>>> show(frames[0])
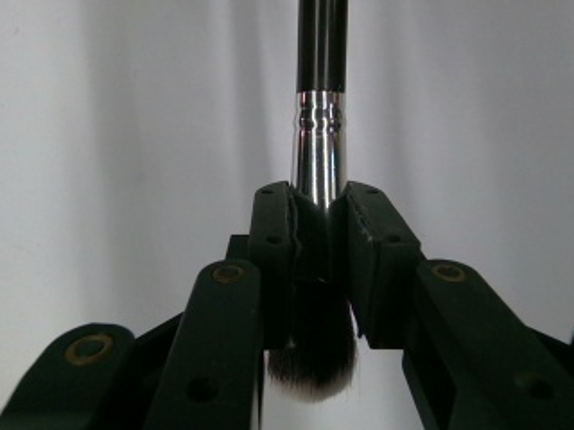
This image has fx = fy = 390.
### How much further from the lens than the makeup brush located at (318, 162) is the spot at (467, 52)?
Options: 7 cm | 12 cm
7 cm

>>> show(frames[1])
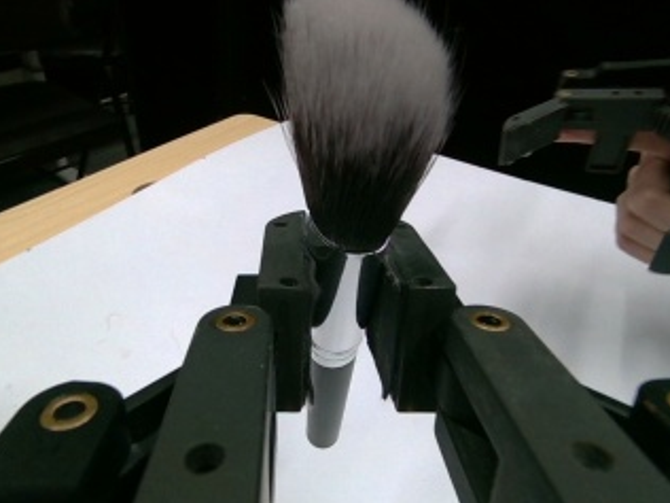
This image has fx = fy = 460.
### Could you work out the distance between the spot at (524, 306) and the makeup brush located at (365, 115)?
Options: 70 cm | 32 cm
32 cm

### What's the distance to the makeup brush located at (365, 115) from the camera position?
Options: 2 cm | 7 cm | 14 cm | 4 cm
7 cm

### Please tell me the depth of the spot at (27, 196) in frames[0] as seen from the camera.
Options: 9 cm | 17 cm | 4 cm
17 cm

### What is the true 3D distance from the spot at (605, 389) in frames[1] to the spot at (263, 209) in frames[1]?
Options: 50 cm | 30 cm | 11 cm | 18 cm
30 cm

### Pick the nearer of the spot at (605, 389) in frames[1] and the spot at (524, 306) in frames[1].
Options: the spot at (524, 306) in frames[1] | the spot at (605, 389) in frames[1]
the spot at (605, 389) in frames[1]

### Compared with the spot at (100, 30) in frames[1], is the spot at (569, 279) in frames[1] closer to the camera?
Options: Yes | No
Yes

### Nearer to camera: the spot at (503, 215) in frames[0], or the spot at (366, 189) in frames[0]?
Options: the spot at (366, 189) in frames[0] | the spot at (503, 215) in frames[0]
the spot at (366, 189) in frames[0]

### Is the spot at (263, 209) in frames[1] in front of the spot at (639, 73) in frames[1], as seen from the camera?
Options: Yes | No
No

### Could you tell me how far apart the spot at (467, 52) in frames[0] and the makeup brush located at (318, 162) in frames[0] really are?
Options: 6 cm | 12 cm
12 cm

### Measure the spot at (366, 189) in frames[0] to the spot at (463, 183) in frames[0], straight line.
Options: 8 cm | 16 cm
8 cm

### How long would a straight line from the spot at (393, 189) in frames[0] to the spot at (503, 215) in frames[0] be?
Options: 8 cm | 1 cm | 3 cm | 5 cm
5 cm

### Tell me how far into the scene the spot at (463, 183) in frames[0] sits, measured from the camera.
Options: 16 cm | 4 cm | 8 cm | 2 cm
16 cm

